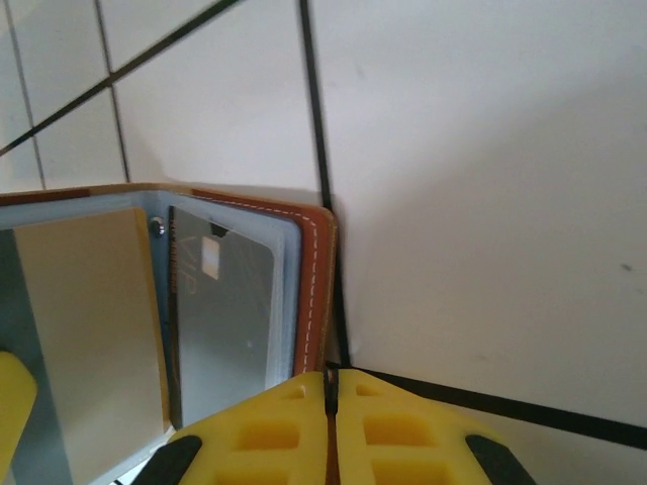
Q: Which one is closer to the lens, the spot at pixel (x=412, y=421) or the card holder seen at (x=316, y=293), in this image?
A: Pretty sure it's the spot at pixel (x=412, y=421).
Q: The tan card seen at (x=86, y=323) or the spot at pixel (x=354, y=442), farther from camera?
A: The tan card seen at (x=86, y=323) sits farther back.
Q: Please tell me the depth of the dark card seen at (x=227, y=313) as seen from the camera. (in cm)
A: It's 11.2 cm away.
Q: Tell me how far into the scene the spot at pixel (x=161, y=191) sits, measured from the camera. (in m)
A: Depth: 0.131 m.
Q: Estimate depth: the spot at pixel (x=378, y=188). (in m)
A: Looks like 0.087 m.
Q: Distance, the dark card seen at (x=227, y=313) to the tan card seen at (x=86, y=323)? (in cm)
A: Estimated: 4.5 cm.
